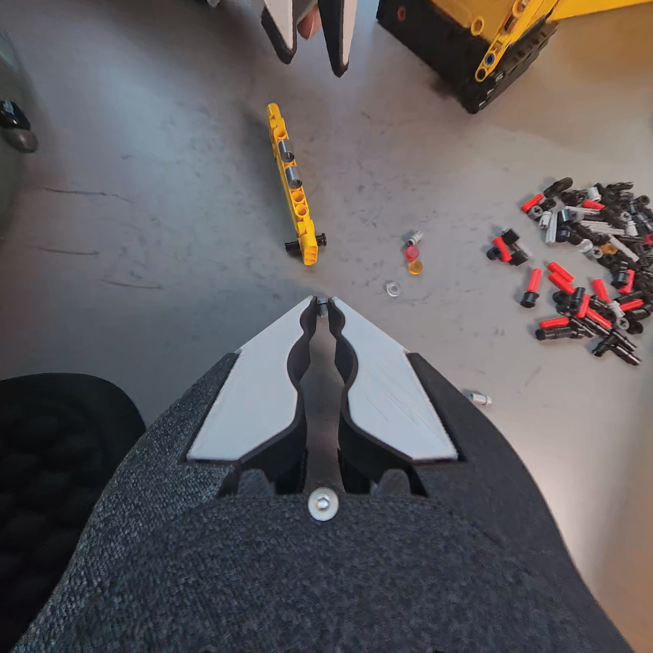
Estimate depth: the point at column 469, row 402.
That's 7.7 centimeters.
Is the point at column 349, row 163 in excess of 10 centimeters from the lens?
yes
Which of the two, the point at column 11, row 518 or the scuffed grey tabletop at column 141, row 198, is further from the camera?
Looks like the scuffed grey tabletop at column 141, row 198.
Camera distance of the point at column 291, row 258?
Roughly 16.2 centimeters.
